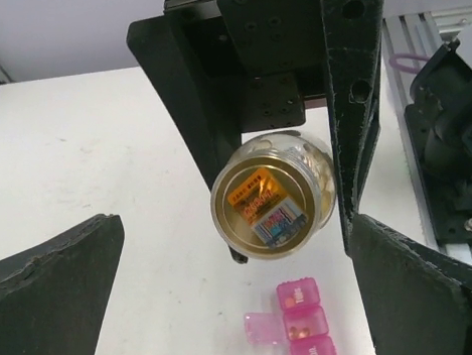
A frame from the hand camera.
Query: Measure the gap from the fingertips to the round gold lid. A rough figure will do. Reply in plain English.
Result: The separation between the fingertips and the round gold lid measures 8 millimetres.
